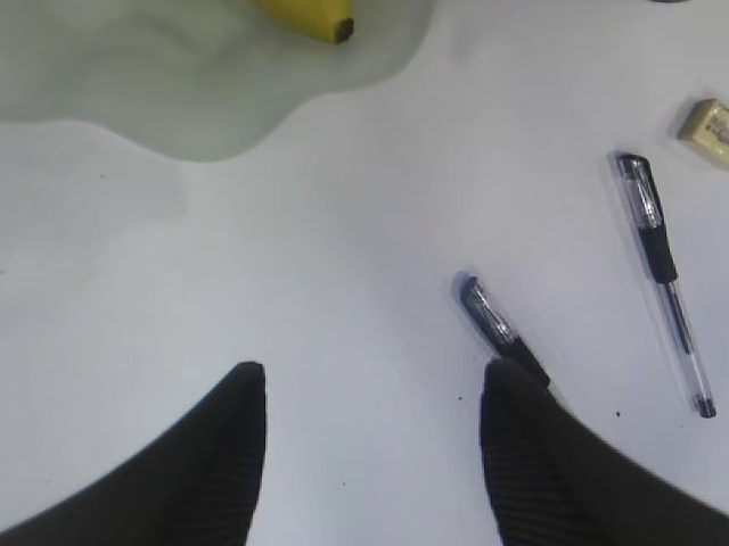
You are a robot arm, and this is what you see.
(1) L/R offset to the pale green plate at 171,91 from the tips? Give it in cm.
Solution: The TCP must translate sideways to align with the pale green plate at 171,91, by 8.3 cm left.
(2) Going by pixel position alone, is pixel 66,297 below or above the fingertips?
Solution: Pixel 66,297 appears above the fingertips in the picture.
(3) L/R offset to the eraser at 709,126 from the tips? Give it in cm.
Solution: The TCP must translate sideways to align with the eraser at 709,126, by 15.7 cm right.
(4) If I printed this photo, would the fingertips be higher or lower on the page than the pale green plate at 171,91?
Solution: In the photo, the fingertips appear lower than the pale green plate at 171,91.
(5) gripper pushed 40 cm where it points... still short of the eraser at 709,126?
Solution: No
